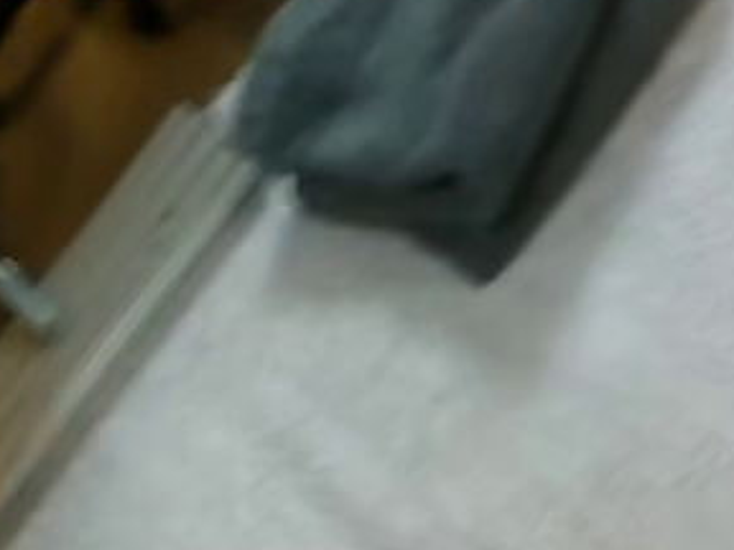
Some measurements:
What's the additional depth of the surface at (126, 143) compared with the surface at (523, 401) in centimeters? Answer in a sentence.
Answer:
The depth of the surface at (126, 143) exceeds that of the surface at (523, 401) by 164.9 centimetres.
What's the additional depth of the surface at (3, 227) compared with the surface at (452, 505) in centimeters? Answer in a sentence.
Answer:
The depth of the surface at (3, 227) exceeds that of the surface at (452, 505) by 173.8 centimetres.
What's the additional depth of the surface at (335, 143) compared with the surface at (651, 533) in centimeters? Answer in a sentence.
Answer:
The depth of the surface at (335, 143) exceeds that of the surface at (651, 533) by 13.2 centimetres.
